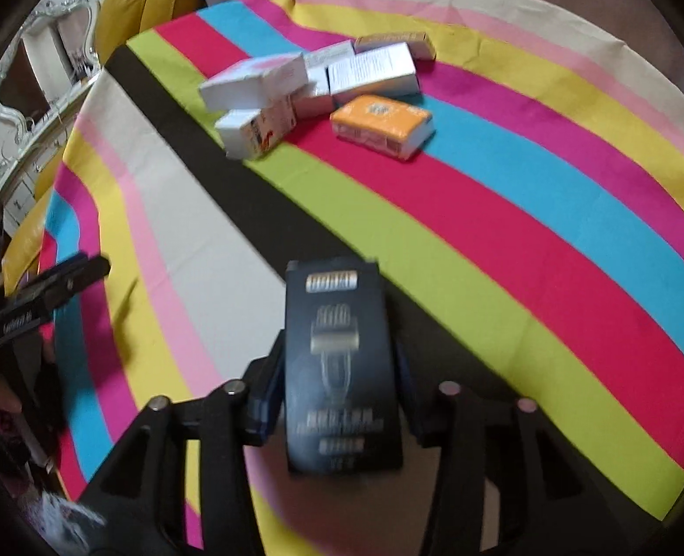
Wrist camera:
pixel [307, 467] z-depth - 6.7 centimeters
pixel [468, 200] z-depth - 13.9 centimeters
pixel [404, 198] z-depth - 14.4 centimeters
